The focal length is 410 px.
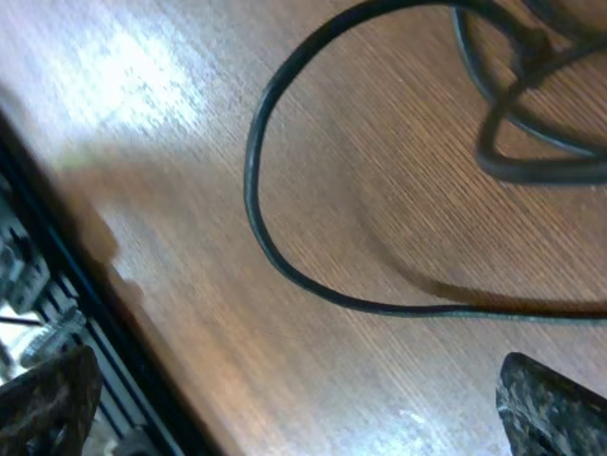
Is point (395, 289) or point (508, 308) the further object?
point (395, 289)

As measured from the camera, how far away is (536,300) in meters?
0.181

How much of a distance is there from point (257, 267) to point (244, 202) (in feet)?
0.131

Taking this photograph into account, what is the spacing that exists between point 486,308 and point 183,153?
193 mm

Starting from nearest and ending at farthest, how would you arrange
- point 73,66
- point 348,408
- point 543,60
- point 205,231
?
point 543,60 < point 348,408 < point 205,231 < point 73,66

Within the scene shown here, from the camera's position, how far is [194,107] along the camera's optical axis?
9.81 inches

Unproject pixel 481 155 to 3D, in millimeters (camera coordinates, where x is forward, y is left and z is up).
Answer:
(182, -79, 32)

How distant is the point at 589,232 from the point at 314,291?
5.20 inches

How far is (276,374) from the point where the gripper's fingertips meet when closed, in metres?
0.168

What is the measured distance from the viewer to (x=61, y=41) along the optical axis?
0.293 metres

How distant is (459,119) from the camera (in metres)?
0.184

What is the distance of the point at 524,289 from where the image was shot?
0.183 meters

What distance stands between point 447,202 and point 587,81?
7.1 centimetres

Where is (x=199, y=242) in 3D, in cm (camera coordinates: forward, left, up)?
(26.4, 6.7, -0.9)

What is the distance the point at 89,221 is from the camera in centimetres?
31.1

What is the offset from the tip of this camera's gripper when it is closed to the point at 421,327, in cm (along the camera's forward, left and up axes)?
(11.2, -6.0, -1.6)

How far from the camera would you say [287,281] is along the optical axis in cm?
23.8

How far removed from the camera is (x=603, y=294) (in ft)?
0.555

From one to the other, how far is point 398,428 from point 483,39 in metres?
0.196

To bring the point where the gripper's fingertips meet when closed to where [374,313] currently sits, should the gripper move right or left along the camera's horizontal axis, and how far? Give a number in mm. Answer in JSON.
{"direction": "right", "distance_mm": 38}

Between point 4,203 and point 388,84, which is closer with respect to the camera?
point 388,84

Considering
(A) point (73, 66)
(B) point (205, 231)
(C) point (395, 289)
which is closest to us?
(C) point (395, 289)

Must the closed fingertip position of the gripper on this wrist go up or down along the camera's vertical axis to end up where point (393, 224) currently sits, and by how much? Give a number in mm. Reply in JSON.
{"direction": "up", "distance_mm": 36}

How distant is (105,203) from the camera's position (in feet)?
0.981

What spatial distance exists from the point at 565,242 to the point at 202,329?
8.43 inches

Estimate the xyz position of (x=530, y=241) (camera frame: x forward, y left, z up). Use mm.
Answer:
(179, -99, -6)

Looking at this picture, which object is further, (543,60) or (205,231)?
(205,231)
